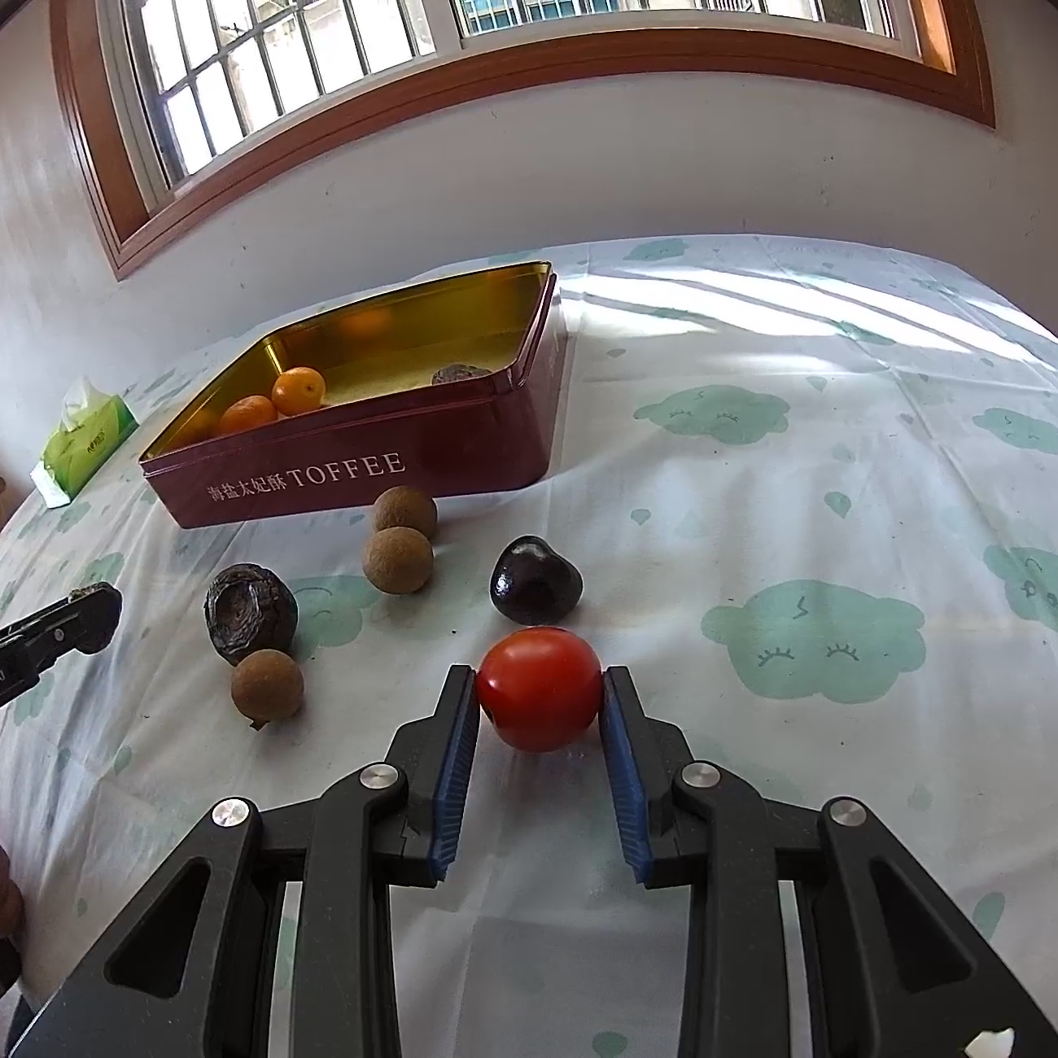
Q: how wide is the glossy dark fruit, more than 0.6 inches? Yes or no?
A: yes
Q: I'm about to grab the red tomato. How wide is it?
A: Close to 1.2 inches.
